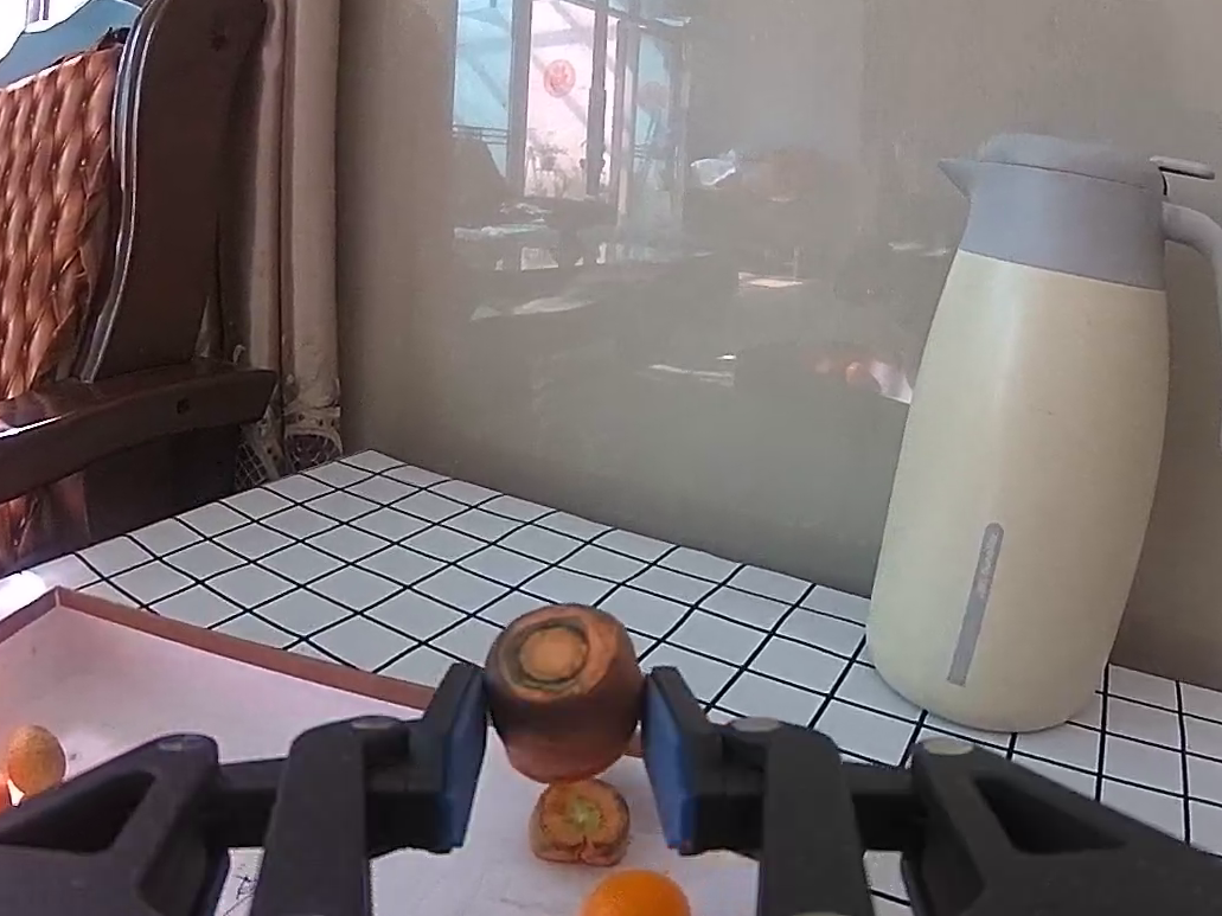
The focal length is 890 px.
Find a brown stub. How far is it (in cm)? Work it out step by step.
Pixel: (563, 670)
Opposite edges: (556, 606), (575, 780)
Span in the image = sqrt((575 - 556)^2 + (780 - 606)^2) = 175 px
Actual span ≈ 2.9 cm
Distance = focal length * actual span / span in the image = 890 * 2.9 / 175 = 14.7 cm
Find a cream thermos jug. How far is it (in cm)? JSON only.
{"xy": [1037, 414], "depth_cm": 33.7}
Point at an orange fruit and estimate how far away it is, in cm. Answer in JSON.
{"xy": [629, 900], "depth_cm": 24.5}
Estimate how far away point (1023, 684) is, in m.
0.363
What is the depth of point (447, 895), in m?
0.277
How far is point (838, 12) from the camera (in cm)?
46.3
